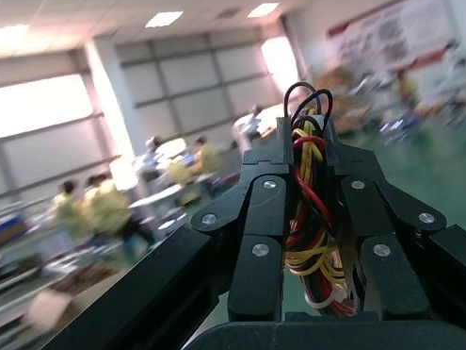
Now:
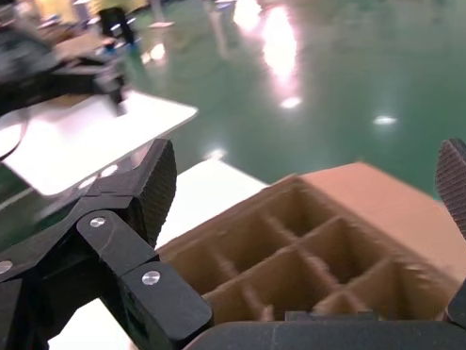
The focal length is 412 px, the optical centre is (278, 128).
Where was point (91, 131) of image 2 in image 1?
out of view
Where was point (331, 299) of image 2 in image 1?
out of view
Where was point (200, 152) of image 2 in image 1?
out of view
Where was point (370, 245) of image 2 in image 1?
out of view
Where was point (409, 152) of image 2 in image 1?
out of view
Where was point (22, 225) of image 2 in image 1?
out of view
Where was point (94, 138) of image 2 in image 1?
out of view
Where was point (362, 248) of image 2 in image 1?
out of view
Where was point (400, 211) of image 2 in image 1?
out of view
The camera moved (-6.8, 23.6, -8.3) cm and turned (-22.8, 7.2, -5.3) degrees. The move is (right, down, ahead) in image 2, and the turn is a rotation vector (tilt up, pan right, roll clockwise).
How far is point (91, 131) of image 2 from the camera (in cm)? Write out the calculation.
Match in image 1: out of view, so can't triangulate
Depth ≈ 155.1 cm
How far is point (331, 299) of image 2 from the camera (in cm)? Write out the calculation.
Match in image 1: out of view, so can't triangulate
Depth ≈ 43.1 cm
